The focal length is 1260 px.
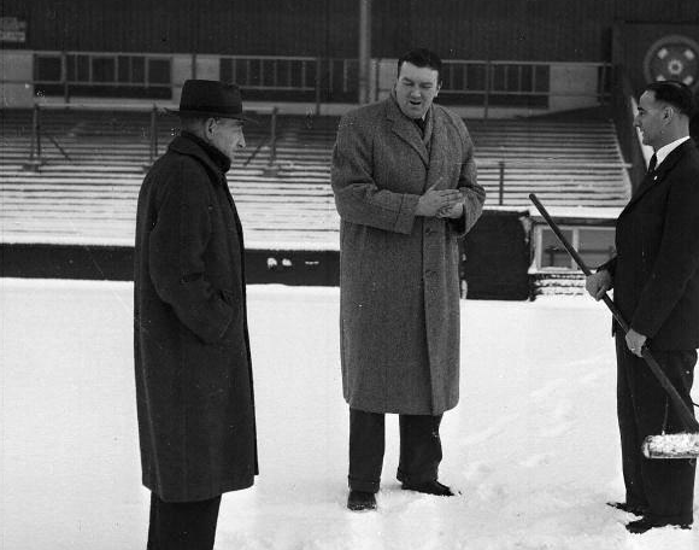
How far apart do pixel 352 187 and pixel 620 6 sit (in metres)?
18.5

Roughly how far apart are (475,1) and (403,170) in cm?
1803

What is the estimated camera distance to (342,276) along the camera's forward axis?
528 centimetres

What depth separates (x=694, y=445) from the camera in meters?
4.60

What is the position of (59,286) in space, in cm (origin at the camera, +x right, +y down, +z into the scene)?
(-268, 11, 1163)

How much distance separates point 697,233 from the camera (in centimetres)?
470

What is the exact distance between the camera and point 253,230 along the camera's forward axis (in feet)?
50.9

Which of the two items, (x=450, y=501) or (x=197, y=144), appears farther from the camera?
(x=450, y=501)

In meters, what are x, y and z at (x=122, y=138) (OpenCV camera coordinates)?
(-3.58, -2.16, 19.79)

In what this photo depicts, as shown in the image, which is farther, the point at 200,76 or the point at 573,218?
the point at 200,76

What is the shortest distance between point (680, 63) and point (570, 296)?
11314 mm

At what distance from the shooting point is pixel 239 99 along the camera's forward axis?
4.11 meters

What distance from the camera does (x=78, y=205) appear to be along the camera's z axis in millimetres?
16620

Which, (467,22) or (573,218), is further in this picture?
(467,22)

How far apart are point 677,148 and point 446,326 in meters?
1.18

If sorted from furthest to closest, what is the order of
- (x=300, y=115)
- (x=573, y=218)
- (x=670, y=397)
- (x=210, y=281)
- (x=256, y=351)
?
(x=300, y=115) > (x=573, y=218) > (x=256, y=351) > (x=670, y=397) > (x=210, y=281)

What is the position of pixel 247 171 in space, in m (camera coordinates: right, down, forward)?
(-1.46, -1.48, 18.04)

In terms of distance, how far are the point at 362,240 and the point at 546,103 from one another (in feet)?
56.3

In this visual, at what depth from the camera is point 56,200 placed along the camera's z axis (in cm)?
1684

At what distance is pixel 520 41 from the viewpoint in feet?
73.8

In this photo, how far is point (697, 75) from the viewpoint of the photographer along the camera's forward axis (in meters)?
21.6

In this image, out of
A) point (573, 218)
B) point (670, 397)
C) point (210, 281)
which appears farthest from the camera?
point (573, 218)

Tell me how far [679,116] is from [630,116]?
46.2 feet
